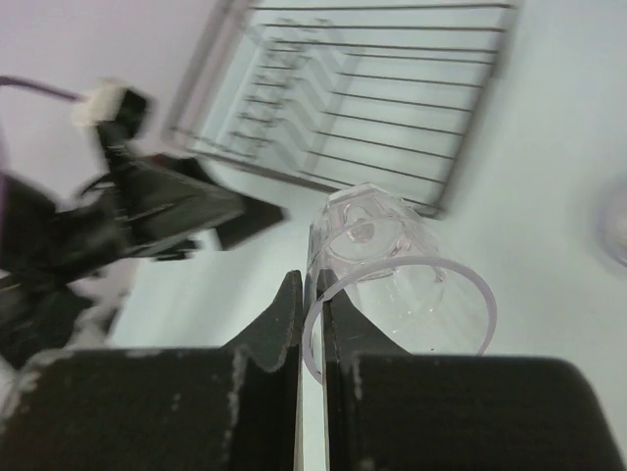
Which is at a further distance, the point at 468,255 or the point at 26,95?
the point at 26,95

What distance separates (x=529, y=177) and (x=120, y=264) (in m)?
0.669

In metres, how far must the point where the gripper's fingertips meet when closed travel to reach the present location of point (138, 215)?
0.181

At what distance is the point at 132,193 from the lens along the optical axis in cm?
27.4

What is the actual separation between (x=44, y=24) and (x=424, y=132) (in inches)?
21.22

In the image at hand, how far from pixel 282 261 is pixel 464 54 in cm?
35.1

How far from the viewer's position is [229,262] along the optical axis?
1.887 feet

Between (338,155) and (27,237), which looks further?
(338,155)

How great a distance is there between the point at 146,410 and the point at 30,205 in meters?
0.333

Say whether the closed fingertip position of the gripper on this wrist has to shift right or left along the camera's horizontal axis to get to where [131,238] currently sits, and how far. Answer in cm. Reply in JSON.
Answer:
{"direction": "left", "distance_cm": 13.1}

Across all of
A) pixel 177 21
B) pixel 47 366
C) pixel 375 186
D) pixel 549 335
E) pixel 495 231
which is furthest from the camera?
pixel 177 21

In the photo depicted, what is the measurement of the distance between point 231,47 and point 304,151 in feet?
0.947

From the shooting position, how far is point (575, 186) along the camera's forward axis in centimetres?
38.2

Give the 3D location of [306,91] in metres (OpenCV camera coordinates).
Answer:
(-0.018, -0.219, 0.575)

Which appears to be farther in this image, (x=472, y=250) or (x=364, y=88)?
(x=364, y=88)

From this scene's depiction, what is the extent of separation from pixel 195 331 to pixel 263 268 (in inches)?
5.89

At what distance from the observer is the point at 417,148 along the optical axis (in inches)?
18.47

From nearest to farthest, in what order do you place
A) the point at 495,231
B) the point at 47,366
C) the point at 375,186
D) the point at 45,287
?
the point at 47,366, the point at 45,287, the point at 495,231, the point at 375,186

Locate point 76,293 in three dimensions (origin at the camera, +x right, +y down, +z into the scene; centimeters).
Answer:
(-21.1, 4.9, 33.2)

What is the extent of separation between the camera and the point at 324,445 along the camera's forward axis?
7.2 centimetres

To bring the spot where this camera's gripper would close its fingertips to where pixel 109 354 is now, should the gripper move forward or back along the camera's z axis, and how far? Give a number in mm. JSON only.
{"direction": "back", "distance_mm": 114}

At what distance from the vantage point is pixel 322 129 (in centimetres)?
54.4

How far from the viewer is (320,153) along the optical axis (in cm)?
53.7

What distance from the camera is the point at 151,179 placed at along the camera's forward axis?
273 millimetres

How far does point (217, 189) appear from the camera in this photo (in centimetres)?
27.6

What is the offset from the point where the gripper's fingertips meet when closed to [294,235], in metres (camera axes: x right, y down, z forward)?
(-0.031, -0.019, 0.381)

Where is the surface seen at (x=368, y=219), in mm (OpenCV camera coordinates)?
(24, -9, 180)
